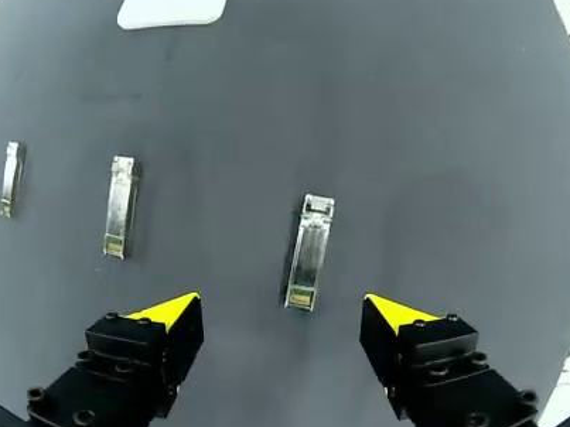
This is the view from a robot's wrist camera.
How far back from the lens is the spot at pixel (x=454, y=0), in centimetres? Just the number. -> 14.9
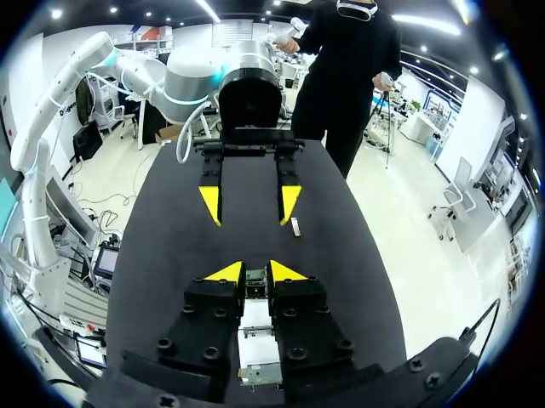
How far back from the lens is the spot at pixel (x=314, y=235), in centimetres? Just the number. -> 42.0
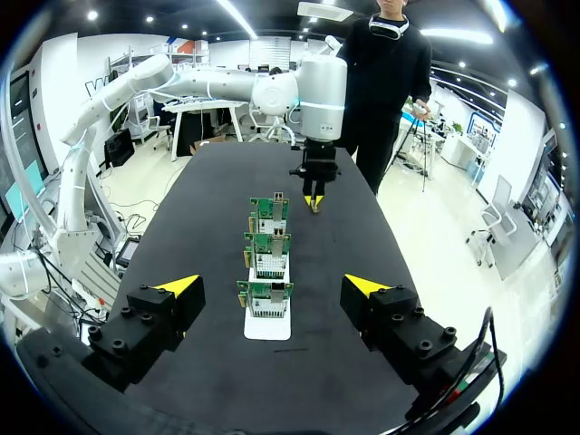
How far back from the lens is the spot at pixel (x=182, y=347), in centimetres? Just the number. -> 24.3
